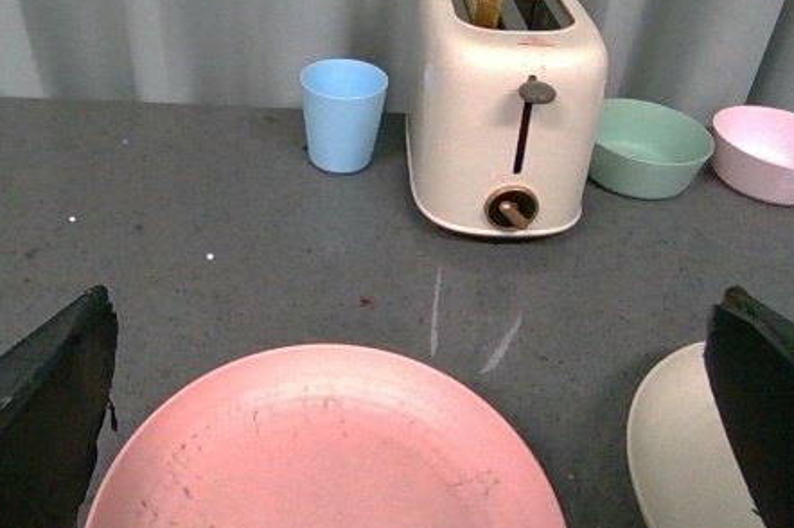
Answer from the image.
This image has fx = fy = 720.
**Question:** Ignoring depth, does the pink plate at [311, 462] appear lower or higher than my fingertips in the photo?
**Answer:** lower

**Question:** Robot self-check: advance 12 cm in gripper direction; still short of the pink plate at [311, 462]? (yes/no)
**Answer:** yes

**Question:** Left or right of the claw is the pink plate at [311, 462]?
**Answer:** left

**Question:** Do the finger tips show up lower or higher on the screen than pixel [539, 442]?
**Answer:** higher

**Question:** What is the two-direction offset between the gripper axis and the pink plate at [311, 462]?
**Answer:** left 2.7 cm, down 27.2 cm

